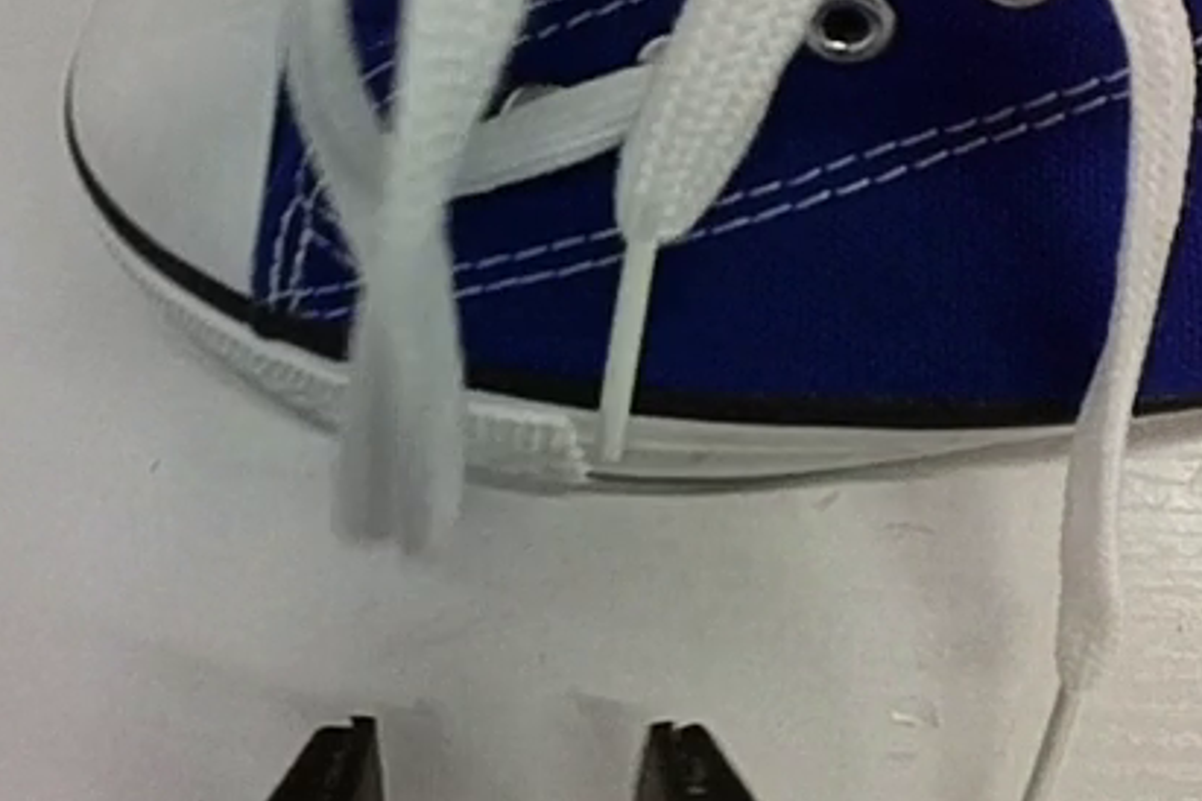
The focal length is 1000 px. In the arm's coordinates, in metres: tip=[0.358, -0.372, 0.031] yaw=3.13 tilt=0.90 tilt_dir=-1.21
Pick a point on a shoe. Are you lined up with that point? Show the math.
Shoe: pixel (817, 83)
Where the gripper would land if lowered straight down: (616, 734)
Error right in the picture ≈ 0.036 m
Error up in the picture ≈ 0.063 m
Picture right, in the arm's axes = (cos(yaw), sin(yaw)) = (cos(3.13), sin(3.13)) = (-1.000, 0.012)
Picture up, in the arm's axes = (-sin(yaw), cos(yaw)) = (-0.012, -1.000)
Move = error right × picture right + error up × picture up = 0.036 × (-1.000, 0.012) + 0.063 × (-0.012, -1.000) = (-0.037, -0.063) m
Goal = tip + move = (0.358, -0.372) + (-0.037, -0.063) = (0.321, -0.435) m
Length of the move = √((-0.037)² + (-0.063)²) = 0.073 m
Lined up (within 0.02 m)? 0.073 ≥ 0.02, so no
